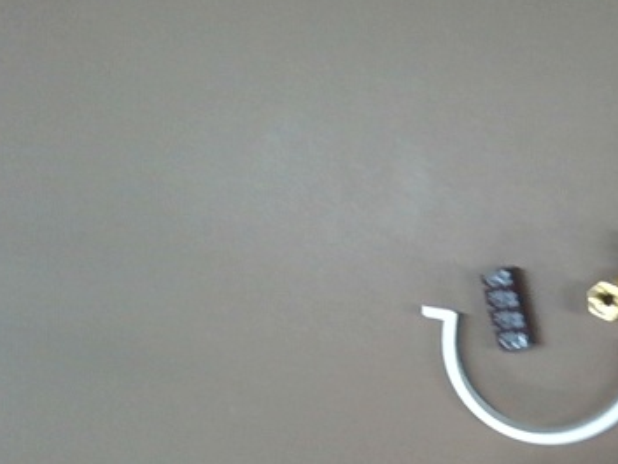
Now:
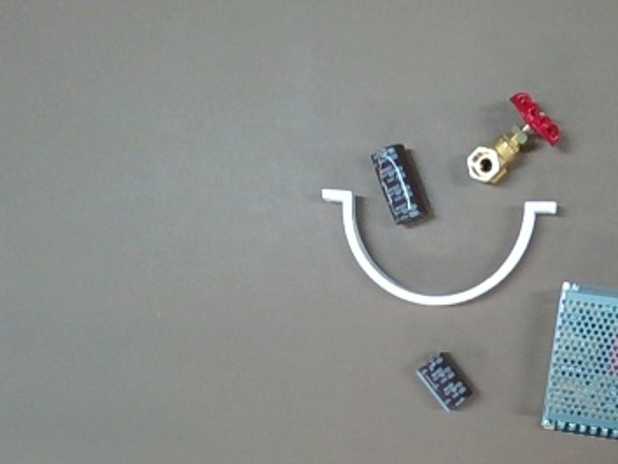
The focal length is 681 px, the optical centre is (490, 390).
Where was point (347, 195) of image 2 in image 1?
[450, 315]
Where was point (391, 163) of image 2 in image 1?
[503, 288]
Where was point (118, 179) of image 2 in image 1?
[203, 266]
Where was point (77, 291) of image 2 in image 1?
[148, 377]
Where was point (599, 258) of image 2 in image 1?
out of view
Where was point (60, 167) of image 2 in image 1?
[144, 247]
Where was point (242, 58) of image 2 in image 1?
[350, 153]
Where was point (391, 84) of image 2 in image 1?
[509, 197]
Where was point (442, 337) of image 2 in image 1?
out of view
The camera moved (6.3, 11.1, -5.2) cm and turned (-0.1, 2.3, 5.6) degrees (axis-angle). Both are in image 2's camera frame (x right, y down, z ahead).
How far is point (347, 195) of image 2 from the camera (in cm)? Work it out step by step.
Match in image 1: (450, 315)
Lens distortion: small
With the camera's turn undone = (450, 315) rotated by (0.1, -2.3, -5.6) degrees = (415, 319)
Disparity in y = 319 − 195 = 124 px
Pixels from centre = 319 − 390 = -71 px
Depth = (focal length × move down − pixels from centre × move ahead) / disparity = (681 × 11.1 − (-71) × (-5.2)) / 124 = (7559.1 − 369.2) / 124 = 7189.9 / 124 = 58.0 cm
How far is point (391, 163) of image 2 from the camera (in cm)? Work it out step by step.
Match in image 1: (503, 288)
Lens distortion: small
With the camera's turn undone = (503, 288) rotated by (0.1, -2.3, -5.6) degrees = (466, 287)
Disparity in y = 287 − 163 = 124 px
Pixels from centre = 287 − 390 = -103 px
Depth = (focal length × move down − pixels from centre × move ahead) / disparity = (681 × 11.1 − (-103) × (-5.2)) / 124 = (7559.1 − 535.6) / 124 = 7023.5 / 124 = 56.6 cm
